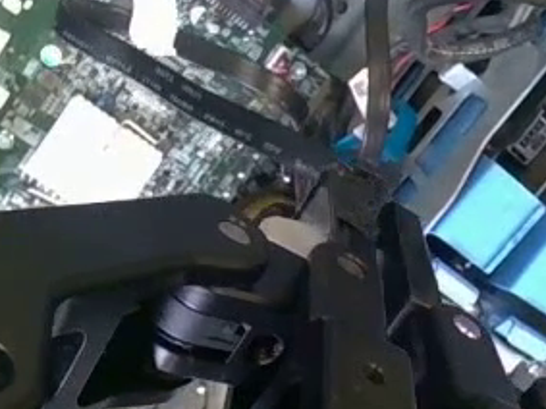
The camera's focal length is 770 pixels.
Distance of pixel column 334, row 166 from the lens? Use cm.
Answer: about 15.2 centimetres
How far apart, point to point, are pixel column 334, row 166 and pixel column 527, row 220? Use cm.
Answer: about 8.6 centimetres
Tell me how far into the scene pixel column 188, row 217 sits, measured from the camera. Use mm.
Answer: about 109 millimetres
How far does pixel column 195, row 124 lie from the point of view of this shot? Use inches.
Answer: about 13.3 inches
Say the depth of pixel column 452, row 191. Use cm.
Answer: about 21.4 centimetres
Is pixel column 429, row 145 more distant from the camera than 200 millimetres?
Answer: yes
